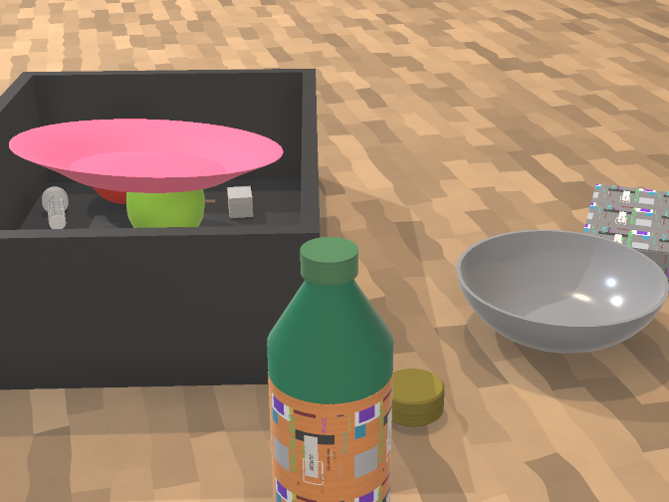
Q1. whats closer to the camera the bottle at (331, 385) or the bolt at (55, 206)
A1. Between the bolt at (55, 206) and the bottle at (331, 385), the nearer to the camera turns out to be the bottle.

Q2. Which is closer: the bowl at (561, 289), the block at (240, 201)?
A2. Weighing the bowl at (561, 289) against the block at (240, 201) for camera distance, the nearer is the bowl.

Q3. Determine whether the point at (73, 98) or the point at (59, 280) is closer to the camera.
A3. Of the point at (73, 98) and the point at (59, 280), the shallower in depth is the point at (59, 280).

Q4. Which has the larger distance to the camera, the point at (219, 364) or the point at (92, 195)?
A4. When the point at (219, 364) and the point at (92, 195) are compared by camera distance, the farther is the point at (92, 195).

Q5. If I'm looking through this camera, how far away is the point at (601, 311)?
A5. The point at (601, 311) lies at roughly 79.5 centimetres from the camera.

